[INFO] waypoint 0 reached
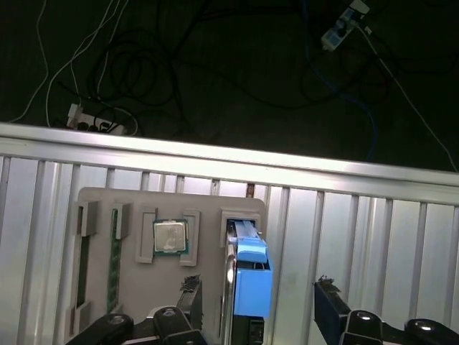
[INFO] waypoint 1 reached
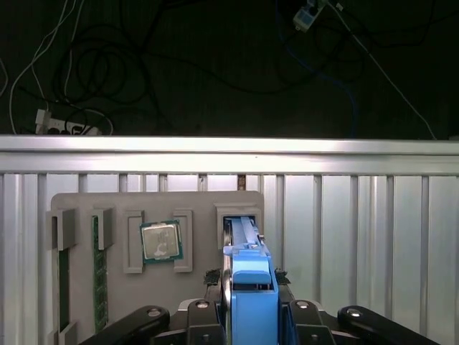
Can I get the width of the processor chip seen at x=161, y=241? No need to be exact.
~4 cm.
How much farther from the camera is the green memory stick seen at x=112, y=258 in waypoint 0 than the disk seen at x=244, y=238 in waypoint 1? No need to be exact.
11 cm.
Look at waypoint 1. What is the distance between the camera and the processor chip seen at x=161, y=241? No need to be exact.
~27 cm.
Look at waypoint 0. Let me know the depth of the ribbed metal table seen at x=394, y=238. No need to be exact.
~32 cm.
